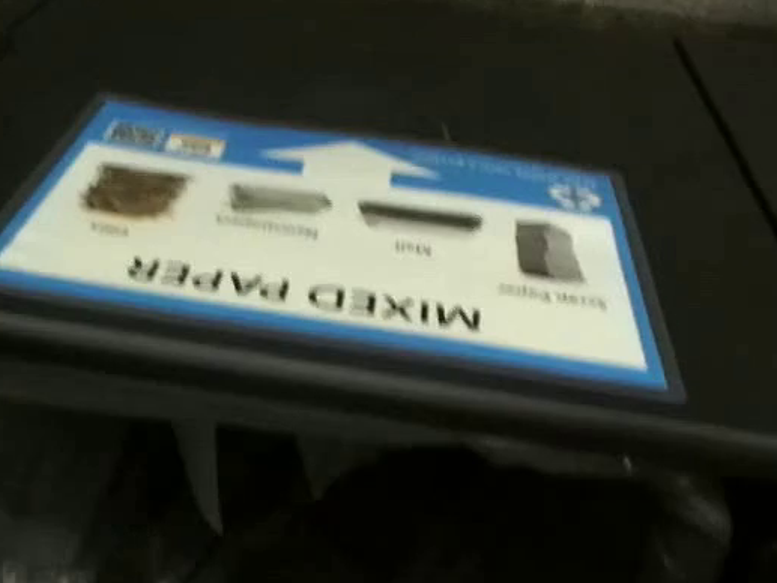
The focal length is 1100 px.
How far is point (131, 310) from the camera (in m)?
0.439
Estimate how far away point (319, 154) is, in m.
0.596
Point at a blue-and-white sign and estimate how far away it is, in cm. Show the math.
Location: (447, 253)
Edges: (33, 186), (650, 286)
Apparent span = sqrt((650 - 33)^2 + (286 - 186)^2) = 625 px
Real span: about 29.1 cm
Distance = focal length * real span / apparent span = 1100 * 29.1 / 625 = 51.2 cm
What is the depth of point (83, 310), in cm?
43.6
